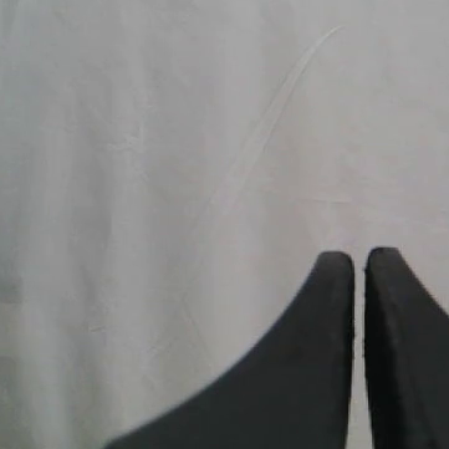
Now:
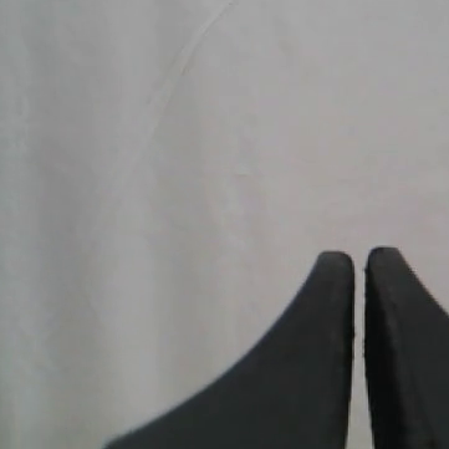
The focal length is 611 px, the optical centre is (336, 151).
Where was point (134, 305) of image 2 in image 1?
[237, 326]
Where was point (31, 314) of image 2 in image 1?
[141, 329]
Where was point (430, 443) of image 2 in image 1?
on the gripper
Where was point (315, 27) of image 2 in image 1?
[421, 53]
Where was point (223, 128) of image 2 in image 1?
[326, 154]
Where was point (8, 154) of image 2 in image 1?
[124, 175]
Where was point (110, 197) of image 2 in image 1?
[216, 219]
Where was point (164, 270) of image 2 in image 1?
[266, 293]
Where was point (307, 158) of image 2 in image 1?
[410, 187]
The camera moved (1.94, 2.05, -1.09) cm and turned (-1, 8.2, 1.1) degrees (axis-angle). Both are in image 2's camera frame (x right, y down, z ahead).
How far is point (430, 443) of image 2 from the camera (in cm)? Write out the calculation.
Same point in image 1: it moves with the camera, so can't triangulate
Estimated depth: about 5.5 cm
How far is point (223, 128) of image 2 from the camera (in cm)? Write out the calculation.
Same point in image 1: (326, 154)
Lens distortion: small
Corrected for the turn = (326, 154) rotated by (1, -8.2, -1.1) degrees = (238, 144)
Disparity in y = 144 - 128 = 16 px
Pixels from centre = 144 - 151 = -7 px
Depth = (focal length * move down - pixels from centre * move ahead) / disparity = (611 * 2.05 - (-7) * (-1.09)) / 16 = (1252.55 - 7.63) / 16 = 1244.92 / 16 = 77.8 cm
